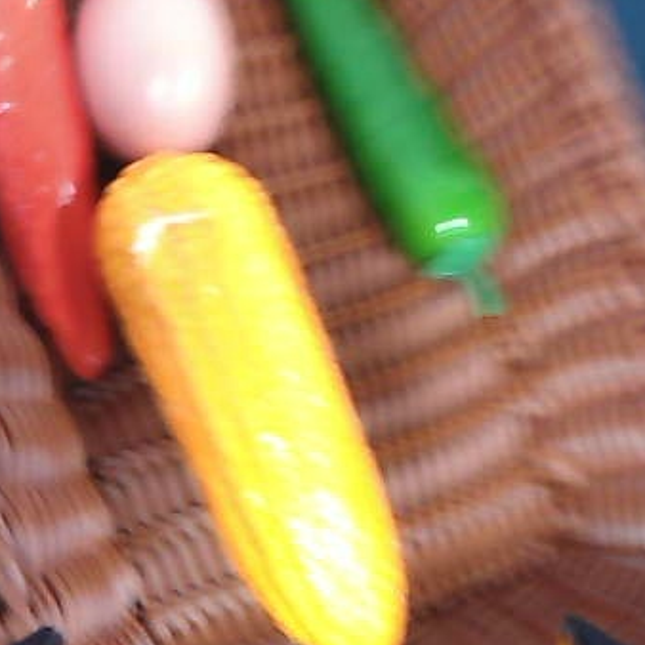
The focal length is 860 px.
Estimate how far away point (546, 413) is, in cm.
26.6
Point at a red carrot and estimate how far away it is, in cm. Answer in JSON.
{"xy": [31, 153], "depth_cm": 22.4}
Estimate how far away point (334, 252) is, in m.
0.27
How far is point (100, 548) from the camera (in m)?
0.23
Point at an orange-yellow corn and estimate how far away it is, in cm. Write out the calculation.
Position in the image: (250, 409)
Edges: (182, 451), (345, 386)
Size in the image = √((345 - 182)² + (451 - 386)²) = 175 px
True size ≈ 4.5 cm
Distance = focal length · true size / size in the image = 860 · 4.5 / 175 = 22.1 cm
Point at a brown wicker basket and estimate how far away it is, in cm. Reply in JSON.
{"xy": [623, 457], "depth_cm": 25.0}
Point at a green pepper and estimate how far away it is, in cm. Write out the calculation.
Position in the image: (403, 140)
Edges: (354, 167), (449, 112)
Size in the image = √((449 - 354)² + (167 - 112)²) = 110 px
True size ≈ 3.2 cm
Distance = focal length · true size / size in the image = 860 · 3.2 / 110 = 25.0 cm
